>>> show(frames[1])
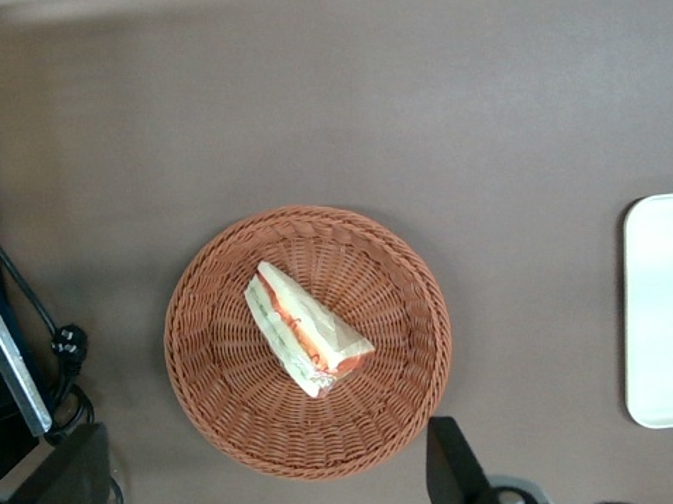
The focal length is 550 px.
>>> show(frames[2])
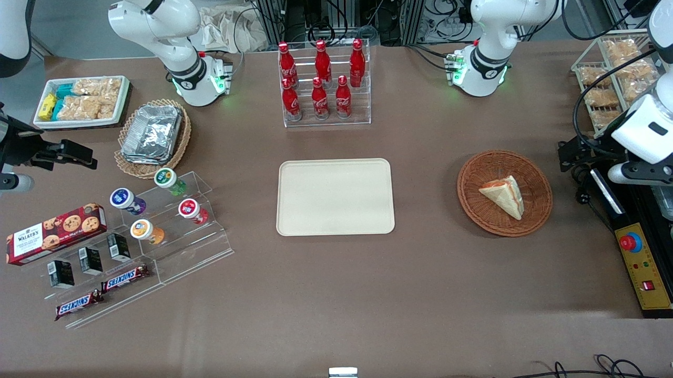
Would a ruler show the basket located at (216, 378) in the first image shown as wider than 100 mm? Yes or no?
yes
